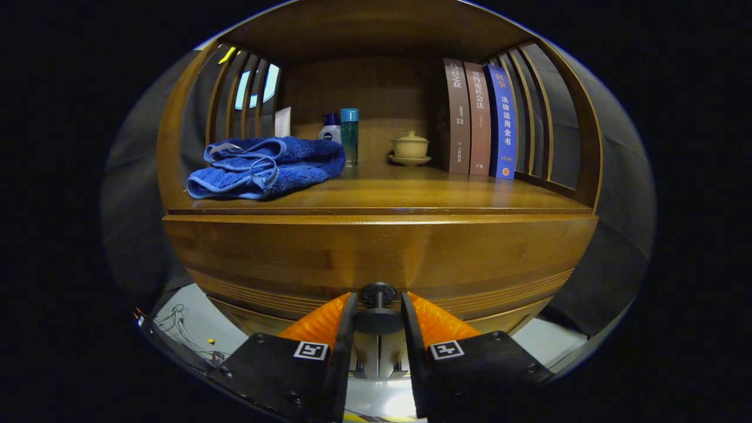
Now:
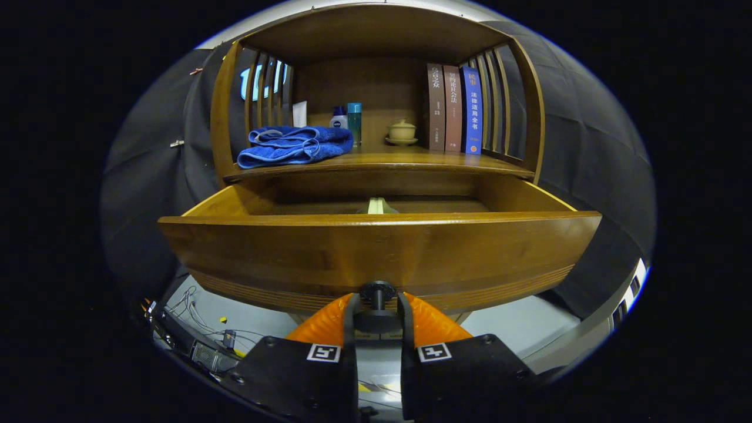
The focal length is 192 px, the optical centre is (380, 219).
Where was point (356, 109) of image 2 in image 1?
[351, 117]
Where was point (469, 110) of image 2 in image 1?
[500, 118]
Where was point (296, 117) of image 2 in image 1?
[278, 128]
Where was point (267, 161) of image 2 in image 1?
[215, 192]
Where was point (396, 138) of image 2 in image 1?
[403, 156]
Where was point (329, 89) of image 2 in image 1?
[324, 94]
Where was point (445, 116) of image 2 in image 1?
[470, 126]
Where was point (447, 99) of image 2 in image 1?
[472, 104]
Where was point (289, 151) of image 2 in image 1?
[239, 178]
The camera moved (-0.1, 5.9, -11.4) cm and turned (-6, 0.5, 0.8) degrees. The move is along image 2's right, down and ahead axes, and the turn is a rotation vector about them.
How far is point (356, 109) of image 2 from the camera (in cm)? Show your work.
Match in image 1: (351, 117)
Lens distortion: too large to triangulate
Depth ≈ 41.3 cm
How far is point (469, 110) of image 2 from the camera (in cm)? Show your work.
Match in image 1: (500, 118)
Lens distortion: too large to triangulate
Depth ≈ 31.9 cm
